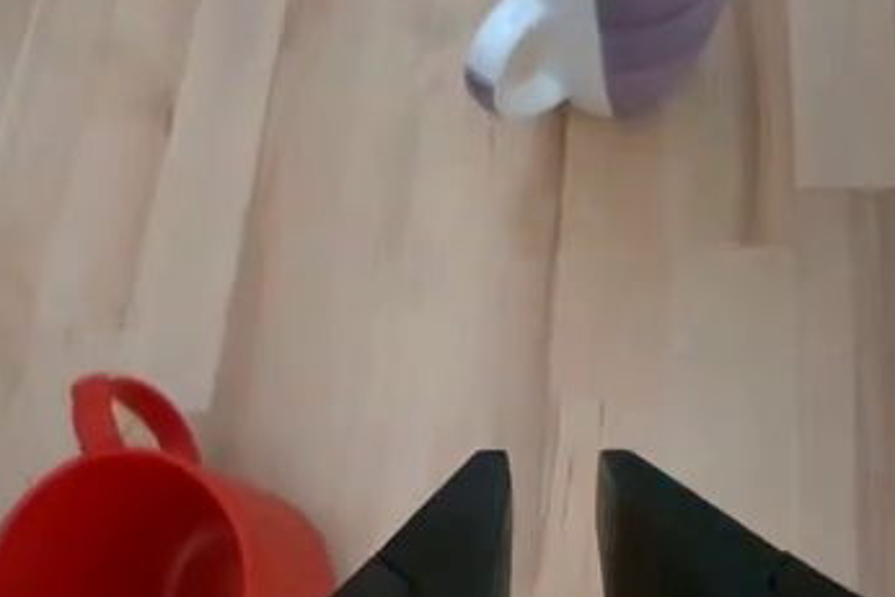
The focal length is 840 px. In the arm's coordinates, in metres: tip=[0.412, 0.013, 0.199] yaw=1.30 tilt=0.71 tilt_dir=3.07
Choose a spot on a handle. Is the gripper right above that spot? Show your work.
Handle: at (518, 19)
Spot straight below the gripper: (609, 576)
Offset right in the image ~ -0.021 m
Offset up in the image ~ 0.172 m
Image right, in the arm's axes = (cos(yaw), sin(yaw)) = (cos(1.30), sin(1.30)) = (0.267, 0.964)
Image up, in the arm's axes = (-sin(yaw), cos(yaw)) = (-0.964, 0.267)
Move = offset right * image right + offset up * image up = -0.021 * (0.267, 0.964) + 0.172 * (-0.964, 0.267) = (-0.171, 0.026) m
Target = tip + move = (0.412, 0.013) + (-0.171, 0.026) = (0.241, 0.039) m
Length of the move = sqrt((-0.171)**2 + 0.026**2) = 0.173 m
Lined up (within 0.02 m)? 0.173 >= 0.02, so no
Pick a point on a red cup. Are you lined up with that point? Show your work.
Red cup: at (156, 562)
Spot straight below the gripper: (609, 576)
Offset right in the image ~ -0.166 m
Offset up in the image ~ 0.005 m
Image right, in the arm's axes = (cos(yaw), sin(yaw)) = (cos(1.30), sin(1.30)) = (0.267, 0.964)
Image up, in the arm's axes = (-sin(yaw), cos(yaw)) = (-0.964, 0.267)
Move = offset right * image right + offset up * image up = -0.166 * (0.267, 0.964) + 0.005 * (-0.964, 0.267) = (-0.049, -0.159) m
Target = tip + move = (0.412, 0.013) + (-0.049, -0.159) = (0.363, -0.146) m
Length of the move = sqrt((-0.049)**2 + (-0.159)**2) = 0.166 m
Lined up (within 0.02 m)? 0.166 >= 0.02, so no
